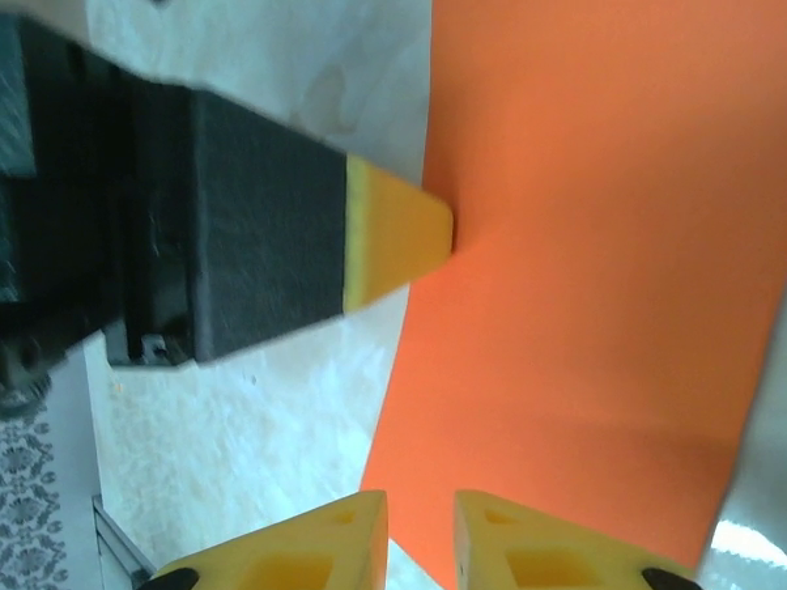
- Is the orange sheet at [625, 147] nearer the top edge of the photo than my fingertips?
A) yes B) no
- A) yes
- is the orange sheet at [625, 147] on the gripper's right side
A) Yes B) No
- A) Yes
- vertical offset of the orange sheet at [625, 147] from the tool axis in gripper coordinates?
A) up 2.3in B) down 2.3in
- A) up 2.3in
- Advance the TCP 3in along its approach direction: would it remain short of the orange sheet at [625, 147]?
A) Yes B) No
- B) No
